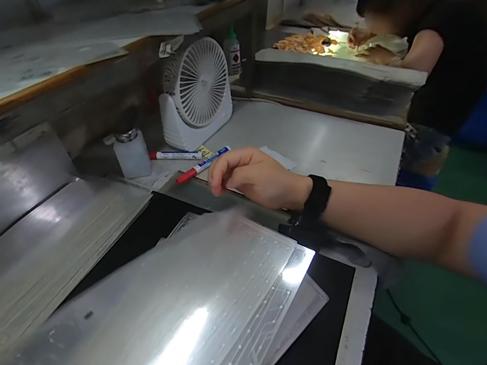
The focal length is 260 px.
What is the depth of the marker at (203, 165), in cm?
52.8
